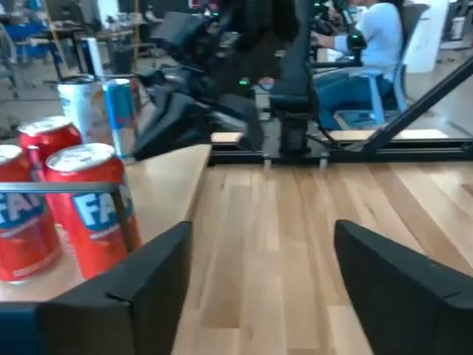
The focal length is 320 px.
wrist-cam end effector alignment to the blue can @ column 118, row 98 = left 7.3 in, then up 0.4 in
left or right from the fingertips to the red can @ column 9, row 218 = left
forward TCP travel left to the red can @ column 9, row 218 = 6.1 in
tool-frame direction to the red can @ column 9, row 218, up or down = down
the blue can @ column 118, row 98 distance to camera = 18.4 in
